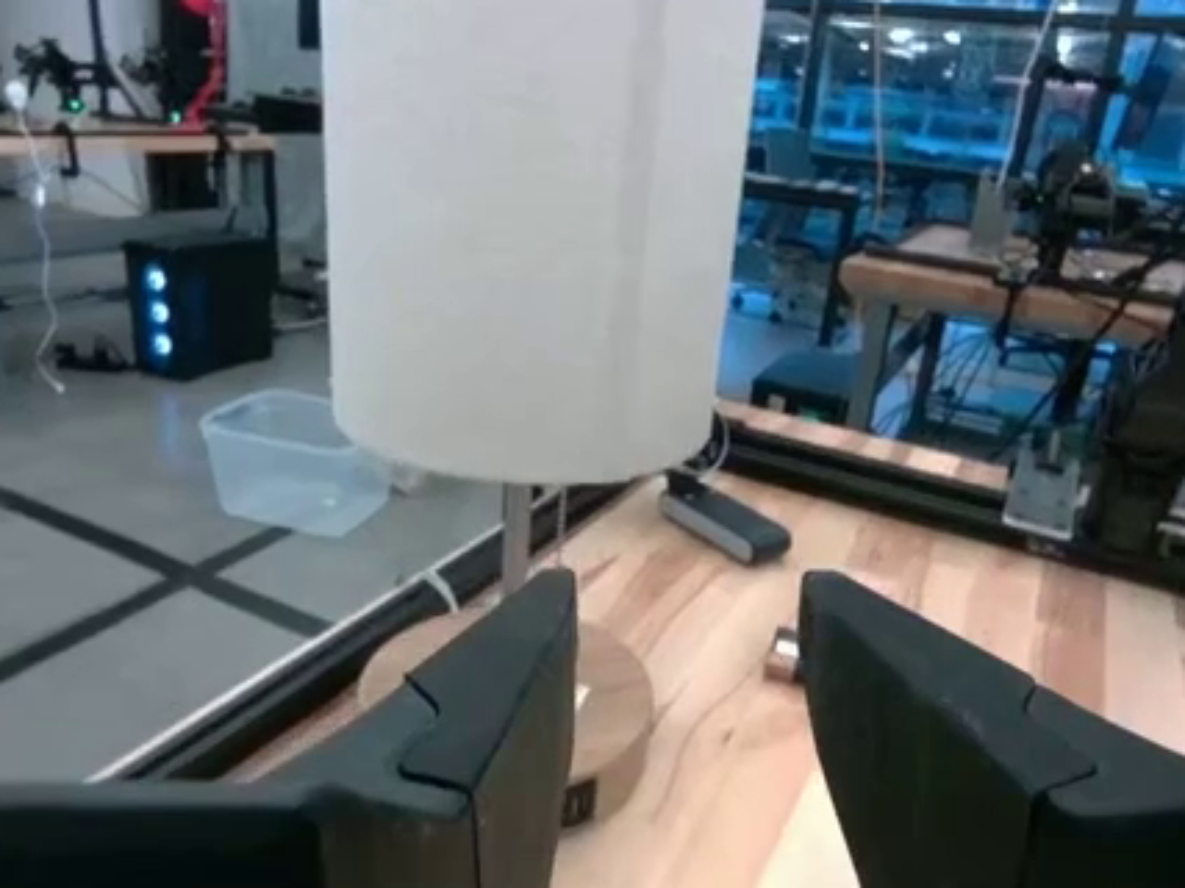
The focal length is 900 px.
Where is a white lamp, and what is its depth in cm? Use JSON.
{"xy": [520, 215], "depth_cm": 27.8}
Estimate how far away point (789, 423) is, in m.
0.914
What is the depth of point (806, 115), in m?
4.154
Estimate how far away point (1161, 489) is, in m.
0.654
